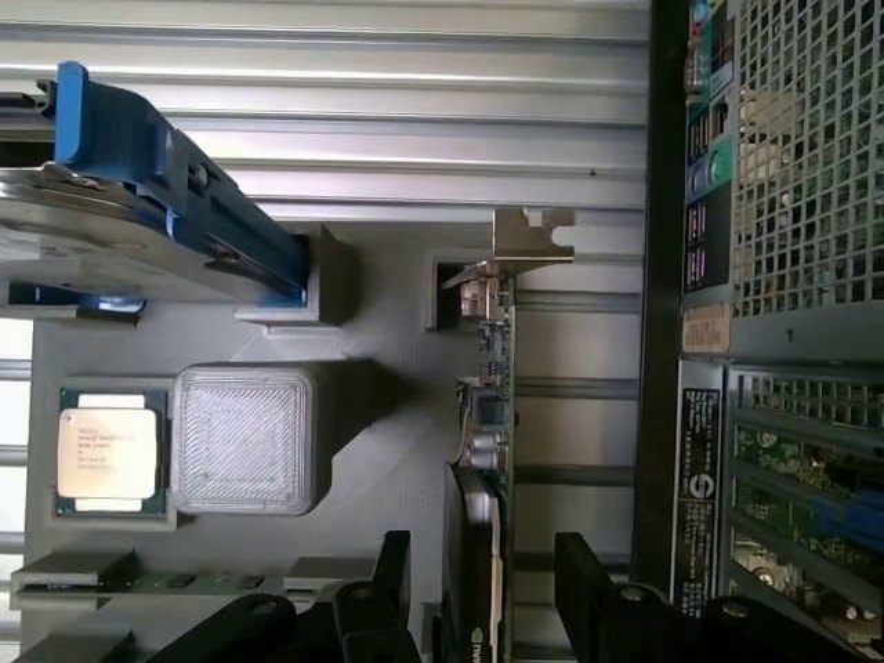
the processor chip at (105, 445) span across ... 1.6 inches.
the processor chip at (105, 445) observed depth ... 8.9 inches.
